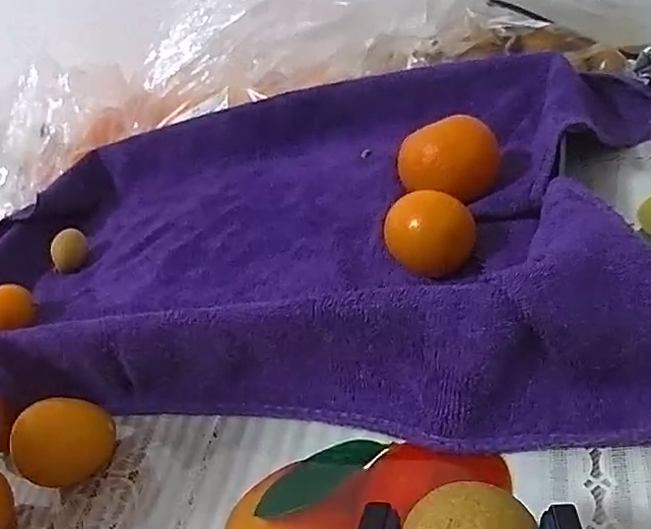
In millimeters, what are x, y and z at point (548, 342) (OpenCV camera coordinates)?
(56, 19, 149)

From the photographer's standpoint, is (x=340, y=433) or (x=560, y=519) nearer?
(x=560, y=519)

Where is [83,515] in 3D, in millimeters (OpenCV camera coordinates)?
(-89, 82, 197)

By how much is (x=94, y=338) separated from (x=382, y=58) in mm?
241

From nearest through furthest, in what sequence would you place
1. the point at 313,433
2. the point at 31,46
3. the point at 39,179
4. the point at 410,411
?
the point at 410,411
the point at 313,433
the point at 39,179
the point at 31,46

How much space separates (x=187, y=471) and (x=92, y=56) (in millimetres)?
470

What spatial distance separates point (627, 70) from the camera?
1.082 ft

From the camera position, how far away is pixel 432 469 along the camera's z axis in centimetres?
16.0

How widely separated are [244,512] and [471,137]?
0.164m

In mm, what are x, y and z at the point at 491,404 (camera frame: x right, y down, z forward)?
(43, 36, 155)

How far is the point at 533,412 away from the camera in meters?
0.152

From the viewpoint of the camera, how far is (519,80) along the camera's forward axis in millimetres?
307

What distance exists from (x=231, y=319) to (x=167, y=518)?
6.6 cm

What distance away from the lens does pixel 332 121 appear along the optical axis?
0.361 metres

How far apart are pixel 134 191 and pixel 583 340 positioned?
34.5cm

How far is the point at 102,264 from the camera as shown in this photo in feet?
1.132

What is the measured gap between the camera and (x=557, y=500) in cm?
13.8

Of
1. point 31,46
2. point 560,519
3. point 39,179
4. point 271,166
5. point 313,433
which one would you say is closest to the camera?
point 560,519

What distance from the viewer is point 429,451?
166 millimetres

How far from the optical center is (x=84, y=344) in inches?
8.73

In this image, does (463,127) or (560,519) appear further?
(463,127)

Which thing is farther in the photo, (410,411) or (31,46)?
(31,46)

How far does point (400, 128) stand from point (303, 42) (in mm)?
103
